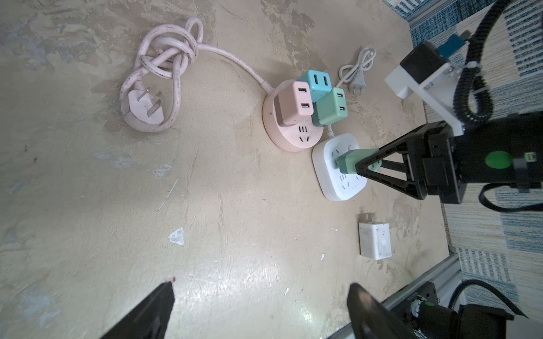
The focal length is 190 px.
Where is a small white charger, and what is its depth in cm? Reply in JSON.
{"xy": [375, 240], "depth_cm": 33.5}
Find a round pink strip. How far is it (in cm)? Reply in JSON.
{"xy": [289, 139], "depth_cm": 26.9}
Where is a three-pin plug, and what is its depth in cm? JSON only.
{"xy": [142, 106], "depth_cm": 18.3}
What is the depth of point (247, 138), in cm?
26.9
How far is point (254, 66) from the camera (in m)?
0.29
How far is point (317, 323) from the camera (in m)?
0.28
